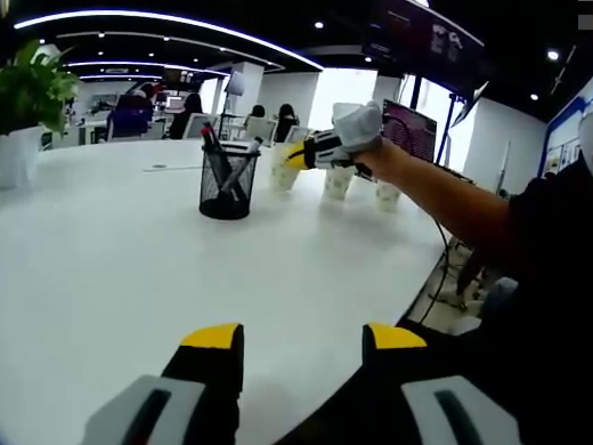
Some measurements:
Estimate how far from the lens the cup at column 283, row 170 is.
47.2 centimetres.
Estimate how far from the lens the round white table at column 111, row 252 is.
20.5 centimetres.
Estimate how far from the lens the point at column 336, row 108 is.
34.5 centimetres.
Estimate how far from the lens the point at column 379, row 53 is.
75.5 centimetres.
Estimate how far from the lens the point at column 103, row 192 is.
33.6 centimetres.
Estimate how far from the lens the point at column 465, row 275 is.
142.4 centimetres.
